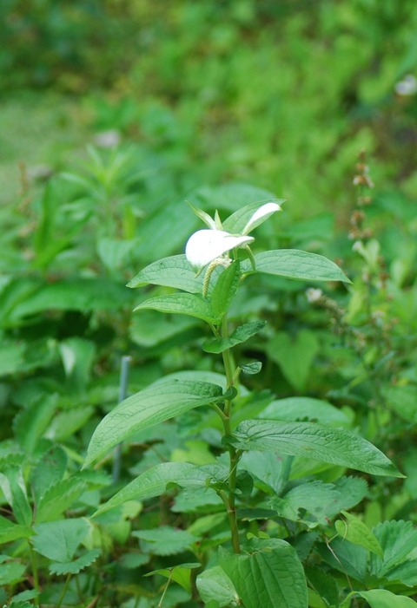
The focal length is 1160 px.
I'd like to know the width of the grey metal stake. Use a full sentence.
Edge to edge, the grey metal stake spans 0.7 centimeters.
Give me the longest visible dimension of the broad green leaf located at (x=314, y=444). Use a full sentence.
The estimated length of the broad green leaf located at (x=314, y=444) is 12.0 centimeters.
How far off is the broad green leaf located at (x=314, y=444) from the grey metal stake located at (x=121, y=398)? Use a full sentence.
A straight line from the grey metal stake located at (x=121, y=398) to the broad green leaf located at (x=314, y=444) would be 31.9 centimeters long.
